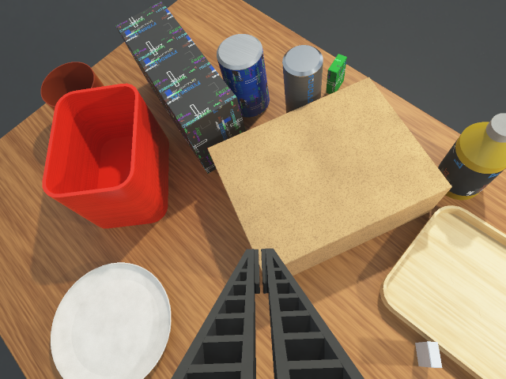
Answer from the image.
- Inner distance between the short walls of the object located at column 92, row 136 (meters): 0.154
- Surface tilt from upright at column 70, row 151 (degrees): 0
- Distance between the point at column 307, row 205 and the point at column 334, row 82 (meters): 0.239
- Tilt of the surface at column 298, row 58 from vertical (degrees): 90
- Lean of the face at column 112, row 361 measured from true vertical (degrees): 90
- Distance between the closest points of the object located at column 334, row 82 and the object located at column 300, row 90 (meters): 0.034
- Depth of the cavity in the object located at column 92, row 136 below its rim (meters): 0.121
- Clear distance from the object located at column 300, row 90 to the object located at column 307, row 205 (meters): 0.010
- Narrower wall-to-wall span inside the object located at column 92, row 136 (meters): 0.111
